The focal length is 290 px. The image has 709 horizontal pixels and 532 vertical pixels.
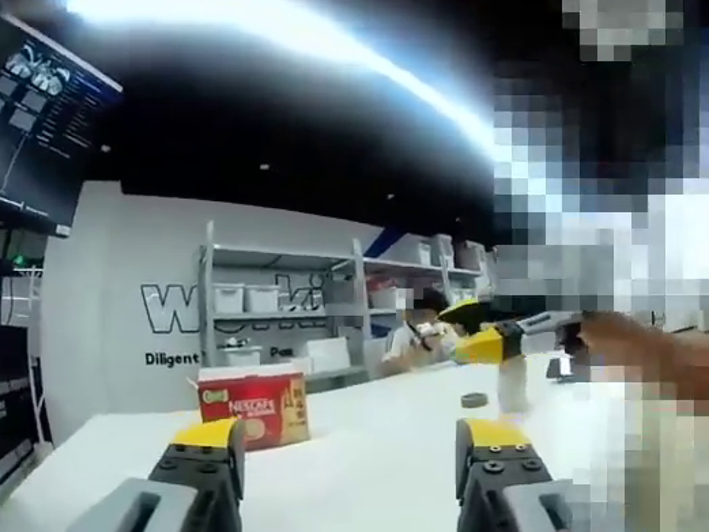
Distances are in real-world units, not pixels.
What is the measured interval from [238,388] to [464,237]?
4.803 m

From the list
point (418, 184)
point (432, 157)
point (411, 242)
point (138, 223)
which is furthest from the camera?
point (411, 242)

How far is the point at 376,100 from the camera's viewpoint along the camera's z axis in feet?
6.555

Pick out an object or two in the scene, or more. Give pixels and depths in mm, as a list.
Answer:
- red coffee box [256, 410]: 536 mm
- pale cup [513, 385]: 548 mm
- white table [355, 508]: 276 mm

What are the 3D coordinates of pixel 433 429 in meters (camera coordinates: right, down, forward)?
(0.178, 0.364, 0.554)

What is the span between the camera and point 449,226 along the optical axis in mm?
4344

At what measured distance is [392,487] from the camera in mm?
322

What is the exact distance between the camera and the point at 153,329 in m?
2.077

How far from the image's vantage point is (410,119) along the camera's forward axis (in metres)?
2.223

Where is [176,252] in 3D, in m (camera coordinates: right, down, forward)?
(-1.718, -0.168, 2.393)

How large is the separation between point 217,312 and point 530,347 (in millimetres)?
2200

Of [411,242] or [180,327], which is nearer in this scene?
[180,327]

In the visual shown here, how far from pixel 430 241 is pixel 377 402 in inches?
140.41

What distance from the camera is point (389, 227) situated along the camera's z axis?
419.6cm

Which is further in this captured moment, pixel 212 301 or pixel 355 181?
pixel 355 181

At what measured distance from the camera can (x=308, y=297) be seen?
10.443 feet

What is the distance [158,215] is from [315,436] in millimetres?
2715

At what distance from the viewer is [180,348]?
2.191 meters
